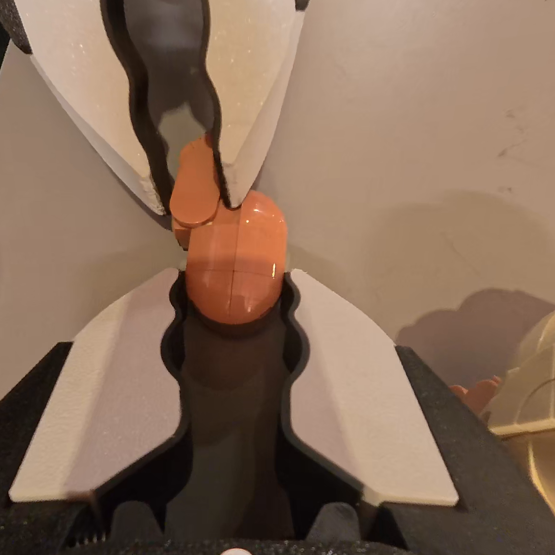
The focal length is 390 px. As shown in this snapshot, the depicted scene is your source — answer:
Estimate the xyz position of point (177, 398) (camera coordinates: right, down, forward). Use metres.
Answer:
(-0.021, 0.024, 0.076)

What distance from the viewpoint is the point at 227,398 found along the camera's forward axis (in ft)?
0.460

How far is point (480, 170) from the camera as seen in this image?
17.3 cm

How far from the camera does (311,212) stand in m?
0.164

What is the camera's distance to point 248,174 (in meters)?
0.126

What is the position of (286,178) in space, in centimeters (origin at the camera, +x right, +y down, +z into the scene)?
(0.2, -4.1, 16.8)

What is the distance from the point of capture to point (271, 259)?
0.127 metres

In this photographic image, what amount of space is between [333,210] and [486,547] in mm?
126

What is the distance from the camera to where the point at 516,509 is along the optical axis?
0.064m

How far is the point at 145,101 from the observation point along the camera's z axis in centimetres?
11.8

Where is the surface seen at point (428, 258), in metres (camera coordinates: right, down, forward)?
(0.057, -0.007, 0.161)

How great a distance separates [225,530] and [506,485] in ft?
0.316

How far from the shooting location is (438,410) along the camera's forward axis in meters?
0.080

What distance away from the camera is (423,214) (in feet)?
0.545
